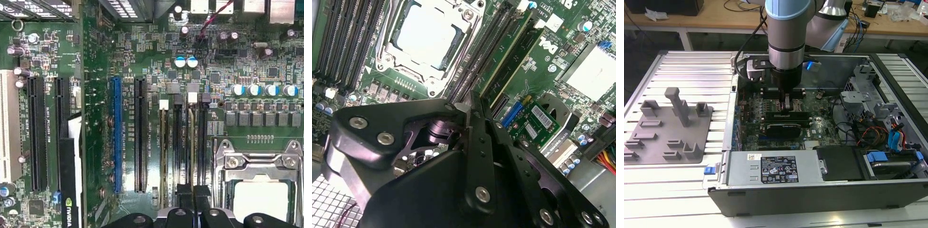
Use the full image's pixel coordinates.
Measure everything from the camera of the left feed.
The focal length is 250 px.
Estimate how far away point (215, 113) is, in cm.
19.8
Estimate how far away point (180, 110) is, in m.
0.193
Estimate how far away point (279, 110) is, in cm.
19.8
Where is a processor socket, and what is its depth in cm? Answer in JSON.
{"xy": [262, 187], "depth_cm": 19.6}
